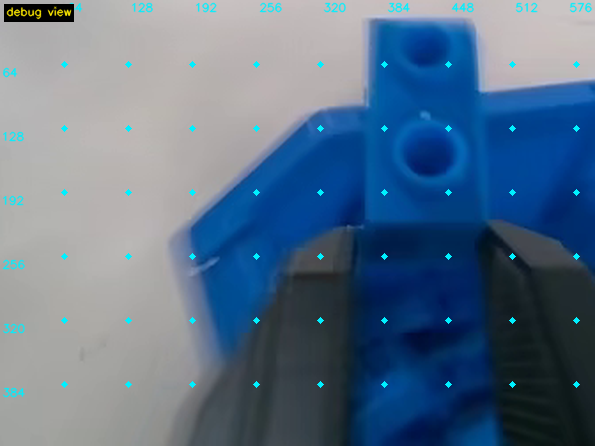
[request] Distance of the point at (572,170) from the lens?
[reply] About 9.5 inches.
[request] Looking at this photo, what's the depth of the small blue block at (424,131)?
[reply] About 3.8 inches.
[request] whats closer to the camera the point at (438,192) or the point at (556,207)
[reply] The point at (438,192).
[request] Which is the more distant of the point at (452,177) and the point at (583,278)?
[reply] The point at (452,177).
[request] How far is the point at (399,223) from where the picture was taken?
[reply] About 3.7 inches.
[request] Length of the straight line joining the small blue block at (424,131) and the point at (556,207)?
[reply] About 6.9 inches.
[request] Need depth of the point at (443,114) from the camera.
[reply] About 3.9 inches.
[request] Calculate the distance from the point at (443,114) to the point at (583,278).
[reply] About 1.4 inches.
